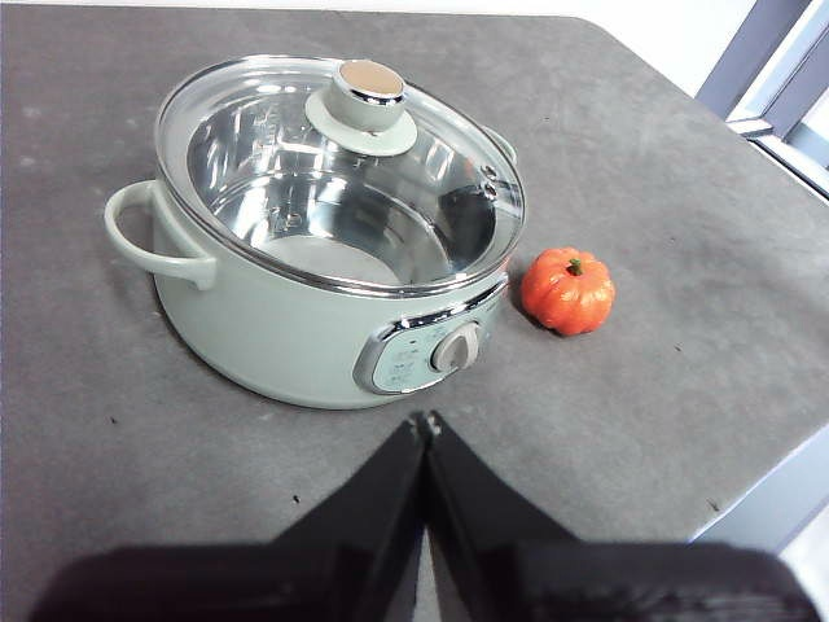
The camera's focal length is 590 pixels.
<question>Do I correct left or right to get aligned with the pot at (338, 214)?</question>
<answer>Left.</answer>
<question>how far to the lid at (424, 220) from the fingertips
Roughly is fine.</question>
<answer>~0.38 metres.</answer>
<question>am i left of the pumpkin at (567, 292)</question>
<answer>Yes.</answer>
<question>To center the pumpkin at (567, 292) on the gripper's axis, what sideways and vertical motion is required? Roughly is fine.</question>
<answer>Right: 0.12 metres; down: 0.09 metres.</answer>
